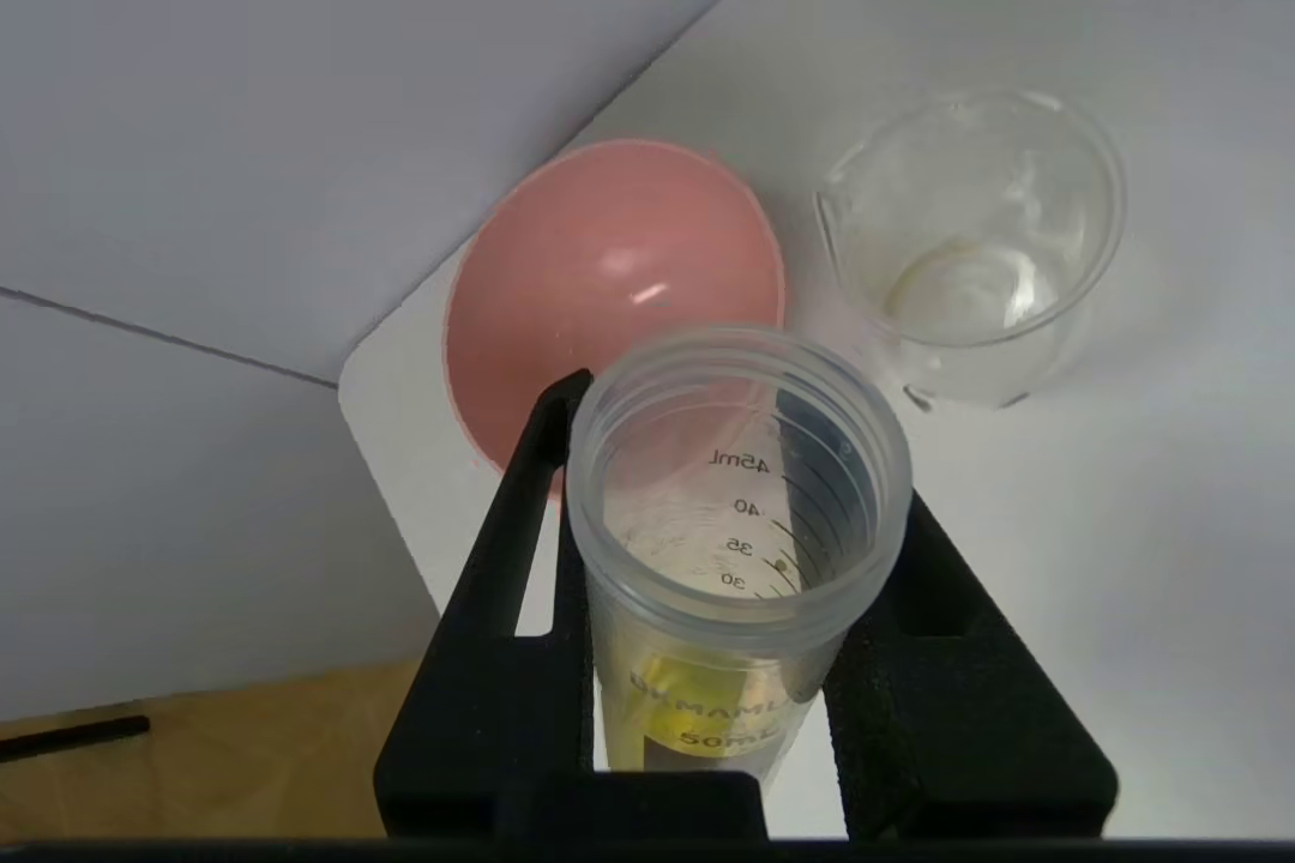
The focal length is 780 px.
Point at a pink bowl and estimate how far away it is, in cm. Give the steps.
Pixel: (624, 253)
Edges: (445, 355), (754, 198)
Span in the image = sqrt((754 - 445)^2 + (355 - 198)^2) = 347 px
Real span: about 14.5 cm
Distance from the camera = focal length * real span / span in the image = 780 * 14.5 / 347 = 32.6 cm
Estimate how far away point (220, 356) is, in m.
0.398
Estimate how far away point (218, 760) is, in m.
1.506
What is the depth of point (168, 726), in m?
1.576
